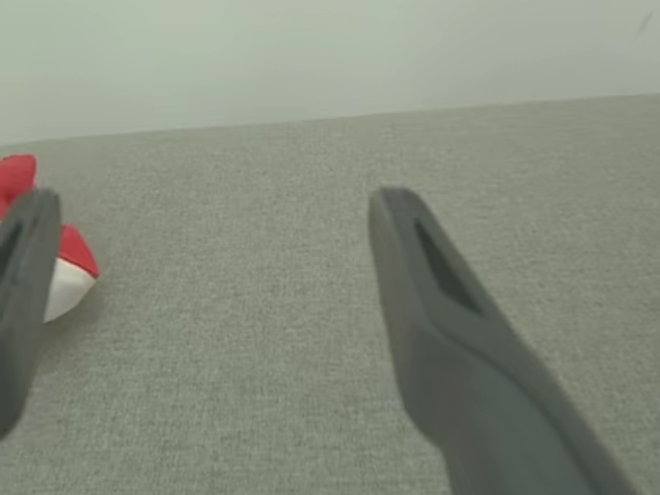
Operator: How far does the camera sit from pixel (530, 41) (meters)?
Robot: 0.656 meters.
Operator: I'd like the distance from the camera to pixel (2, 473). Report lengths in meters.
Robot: 0.262 meters.
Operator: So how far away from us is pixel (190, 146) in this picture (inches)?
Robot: 18.6 inches.
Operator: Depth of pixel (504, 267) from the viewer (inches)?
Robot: 13.2 inches.
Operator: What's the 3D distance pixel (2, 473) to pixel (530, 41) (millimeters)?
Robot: 546 millimeters.
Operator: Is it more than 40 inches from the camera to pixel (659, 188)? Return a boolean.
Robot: False
